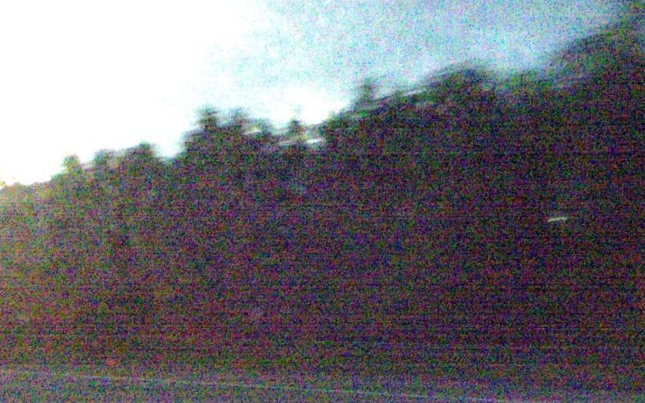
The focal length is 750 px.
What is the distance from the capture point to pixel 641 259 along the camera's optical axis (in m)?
28.7

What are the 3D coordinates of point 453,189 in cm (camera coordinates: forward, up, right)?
(3628, 51, 630)

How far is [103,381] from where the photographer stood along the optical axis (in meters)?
17.0

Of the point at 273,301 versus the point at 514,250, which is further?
the point at 273,301

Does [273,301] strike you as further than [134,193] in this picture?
No

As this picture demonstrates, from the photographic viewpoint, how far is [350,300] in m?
37.6

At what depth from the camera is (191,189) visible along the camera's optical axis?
51785 millimetres

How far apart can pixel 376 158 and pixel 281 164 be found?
793 centimetres

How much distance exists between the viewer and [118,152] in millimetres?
67251

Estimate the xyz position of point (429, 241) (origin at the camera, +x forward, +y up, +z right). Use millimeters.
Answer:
(34721, -1759, 4987)

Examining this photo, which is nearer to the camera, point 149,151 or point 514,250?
point 514,250

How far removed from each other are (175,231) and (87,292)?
42.7 feet

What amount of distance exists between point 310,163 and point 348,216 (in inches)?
318

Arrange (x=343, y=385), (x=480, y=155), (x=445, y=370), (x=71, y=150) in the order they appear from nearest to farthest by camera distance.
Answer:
(x=343, y=385), (x=445, y=370), (x=480, y=155), (x=71, y=150)

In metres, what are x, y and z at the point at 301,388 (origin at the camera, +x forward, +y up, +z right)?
(15.18, -3.68, -0.44)

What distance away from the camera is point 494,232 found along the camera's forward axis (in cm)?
3978

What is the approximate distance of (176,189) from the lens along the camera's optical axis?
55.0 meters

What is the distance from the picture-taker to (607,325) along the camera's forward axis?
26.8 meters

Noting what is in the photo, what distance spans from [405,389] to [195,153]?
4377 centimetres

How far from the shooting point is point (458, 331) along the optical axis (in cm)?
3357

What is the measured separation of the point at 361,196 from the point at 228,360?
966 inches

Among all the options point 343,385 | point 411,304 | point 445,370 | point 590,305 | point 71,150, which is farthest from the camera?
point 71,150

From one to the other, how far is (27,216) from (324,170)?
24014mm
